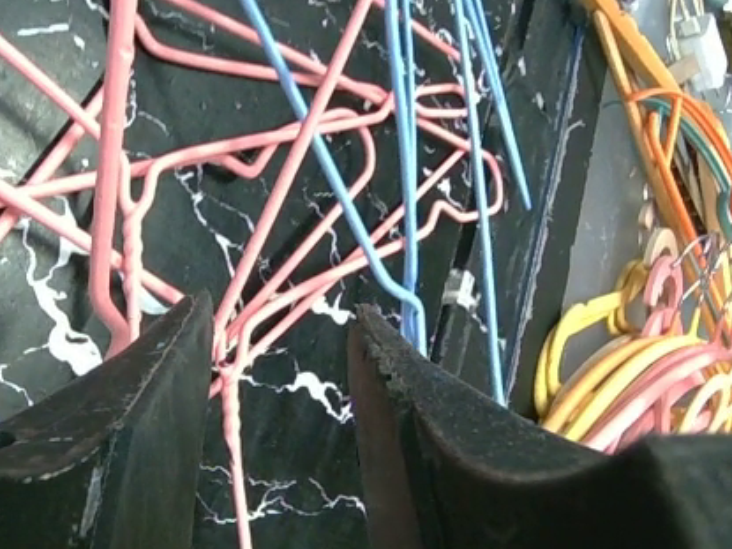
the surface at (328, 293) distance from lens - 30 centimetres.
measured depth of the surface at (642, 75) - 57 centimetres.
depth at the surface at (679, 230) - 60 centimetres.
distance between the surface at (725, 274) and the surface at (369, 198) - 44 centimetres.
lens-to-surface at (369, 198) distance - 32 centimetres.
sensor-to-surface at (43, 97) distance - 19 centimetres.
